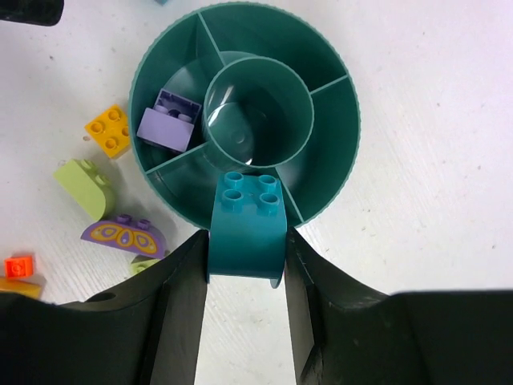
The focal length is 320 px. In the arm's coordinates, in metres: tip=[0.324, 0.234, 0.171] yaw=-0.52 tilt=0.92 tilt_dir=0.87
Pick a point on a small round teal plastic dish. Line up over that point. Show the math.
Small round teal plastic dish: pixel (271, 84)
Where the gripper would land: (247, 235)
Gap right in the image ≈ 0.026 m
Gap up in the image ≈ 0.091 m
Image right, in the arm's axes = (cos(yaw), sin(yaw)) = (cos(-0.52), sin(-0.52)) = (0.868, -0.497)
Image up, in the arm's axes = (-sin(yaw), cos(yaw)) = (0.497, 0.868)
Move = gap right × image right + gap up × image up = 0.026 × (0.868, -0.497) + 0.091 × (0.497, 0.868) = (0.068, 0.066) m
New position = tip + move = (0.324, 0.234) + (0.068, 0.066) = (0.392, 0.300) m
Length of the move = √(0.068² + 0.066²) = 0.095 m
Lined up to begin with (within 0.02 m)? 0.095 ≥ 0.02, so no
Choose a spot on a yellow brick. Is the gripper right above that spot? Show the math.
Yellow brick: pixel (107, 128)
Where the gripper would land: (247, 235)
Gap right in the image ≈ -0.089 m
Gap up in the image ≈ 0.076 m
Image right, in the arm's axes = (cos(yaw), sin(yaw)) = (cos(-0.52), sin(-0.52)) = (0.868, -0.497)
Image up, in the arm's axes = (-sin(yaw), cos(yaw)) = (0.497, 0.868)
Move = gap right × image right + gap up × image up = -0.089 × (0.868, -0.497) + 0.076 × (0.497, 0.868) = (-0.039, 0.110) m
New position = tip + move = (0.324, 0.234) + (-0.039, 0.110) = (0.285, 0.344) m
Length of the move = √((-0.039)² + 0.110²) = 0.117 m
Lined up (within 0.02 m)? 0.117 ≥ 0.02, so no
